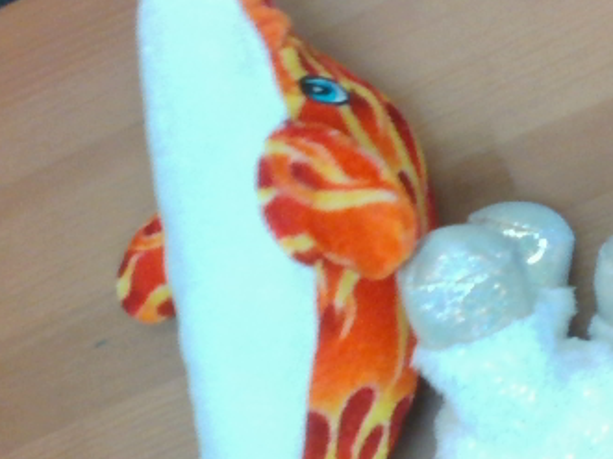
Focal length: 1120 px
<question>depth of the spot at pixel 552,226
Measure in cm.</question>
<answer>38.0 cm or so.</answer>
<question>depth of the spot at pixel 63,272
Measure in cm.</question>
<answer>47.1 cm or so.</answer>
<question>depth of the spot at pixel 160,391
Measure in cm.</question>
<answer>45.7 cm or so.</answer>
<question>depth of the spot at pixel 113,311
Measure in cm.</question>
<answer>46.4 cm or so.</answer>
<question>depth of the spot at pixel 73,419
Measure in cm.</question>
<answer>46.6 cm or so.</answer>
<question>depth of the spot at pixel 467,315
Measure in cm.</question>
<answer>33.3 cm or so.</answer>
